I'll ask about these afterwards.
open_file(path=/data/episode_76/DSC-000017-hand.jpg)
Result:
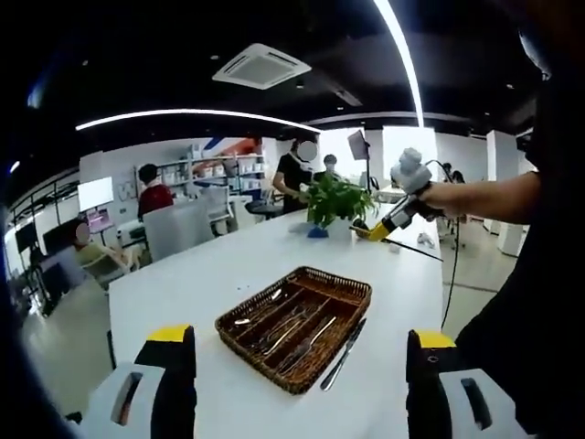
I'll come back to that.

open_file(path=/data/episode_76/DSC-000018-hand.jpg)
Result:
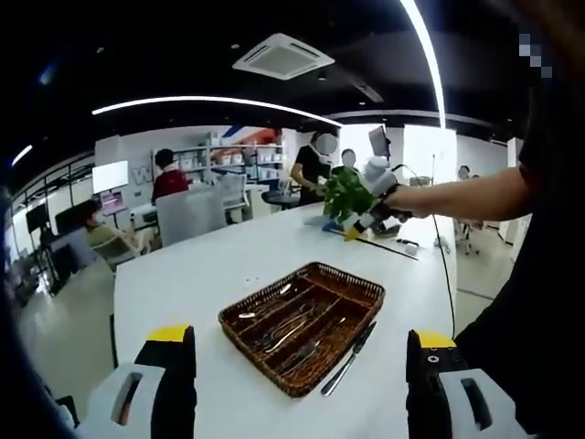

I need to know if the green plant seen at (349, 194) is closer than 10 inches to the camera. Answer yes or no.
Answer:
No.
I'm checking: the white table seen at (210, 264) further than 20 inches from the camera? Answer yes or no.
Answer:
Yes.
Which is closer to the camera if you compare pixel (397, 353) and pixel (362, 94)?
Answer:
Pixel (397, 353).
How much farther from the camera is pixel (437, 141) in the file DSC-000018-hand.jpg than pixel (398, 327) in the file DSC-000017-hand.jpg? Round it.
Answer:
118 inches.
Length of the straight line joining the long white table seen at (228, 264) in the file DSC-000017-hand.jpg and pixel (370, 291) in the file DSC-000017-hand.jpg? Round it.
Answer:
23 inches.
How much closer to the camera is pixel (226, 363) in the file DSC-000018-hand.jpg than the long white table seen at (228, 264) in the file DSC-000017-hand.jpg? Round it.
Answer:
19 inches.
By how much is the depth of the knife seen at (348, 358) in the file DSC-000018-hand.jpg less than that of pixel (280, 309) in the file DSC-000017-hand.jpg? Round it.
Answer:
5 inches.
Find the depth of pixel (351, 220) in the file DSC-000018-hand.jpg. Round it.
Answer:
37 inches.
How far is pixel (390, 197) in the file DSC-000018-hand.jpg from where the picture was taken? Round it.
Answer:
14 inches.
